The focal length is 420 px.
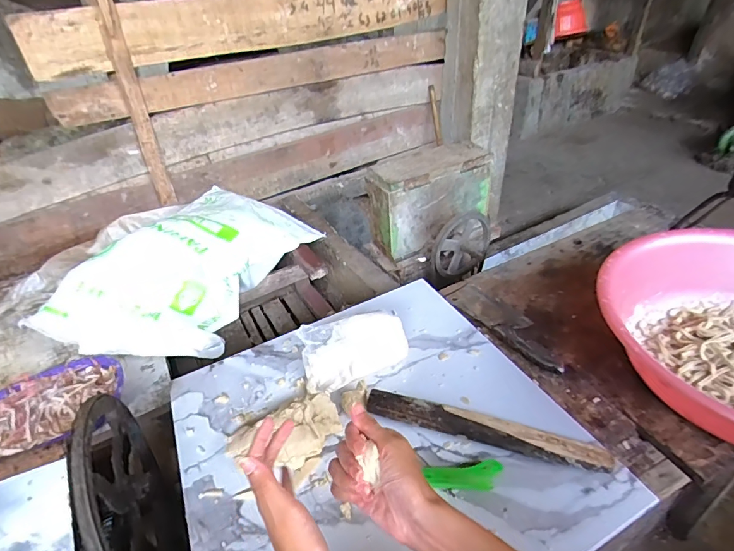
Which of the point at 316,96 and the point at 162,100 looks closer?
the point at 162,100

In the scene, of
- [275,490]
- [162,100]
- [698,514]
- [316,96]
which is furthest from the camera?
[316,96]

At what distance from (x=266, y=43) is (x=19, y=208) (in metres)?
0.961

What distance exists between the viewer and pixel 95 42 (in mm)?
1202

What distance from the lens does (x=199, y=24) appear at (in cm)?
131.7

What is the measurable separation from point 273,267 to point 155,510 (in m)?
0.737

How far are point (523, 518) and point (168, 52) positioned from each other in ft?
5.039

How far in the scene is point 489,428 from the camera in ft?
1.730

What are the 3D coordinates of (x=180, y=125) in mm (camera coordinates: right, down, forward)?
(-644, -517, 1439)

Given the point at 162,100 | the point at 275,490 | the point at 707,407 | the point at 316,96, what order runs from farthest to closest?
the point at 316,96
the point at 162,100
the point at 707,407
the point at 275,490

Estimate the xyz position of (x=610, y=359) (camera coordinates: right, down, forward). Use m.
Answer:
(0.375, 0.130, 0.642)

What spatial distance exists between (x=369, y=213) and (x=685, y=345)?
0.805 meters

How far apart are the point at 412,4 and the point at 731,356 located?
1689 mm

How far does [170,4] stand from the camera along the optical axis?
125.3 cm

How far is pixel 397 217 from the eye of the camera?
1.119 m

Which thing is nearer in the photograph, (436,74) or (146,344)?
(146,344)

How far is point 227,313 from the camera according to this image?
108.2 cm

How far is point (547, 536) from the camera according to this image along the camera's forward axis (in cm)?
45.8

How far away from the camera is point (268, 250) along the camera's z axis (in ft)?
4.037

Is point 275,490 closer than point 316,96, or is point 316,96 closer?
point 275,490

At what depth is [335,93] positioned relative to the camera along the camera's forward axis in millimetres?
1690

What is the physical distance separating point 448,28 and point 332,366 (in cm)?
176.2

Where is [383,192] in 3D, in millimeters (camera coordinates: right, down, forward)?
(42, -216, 1087)
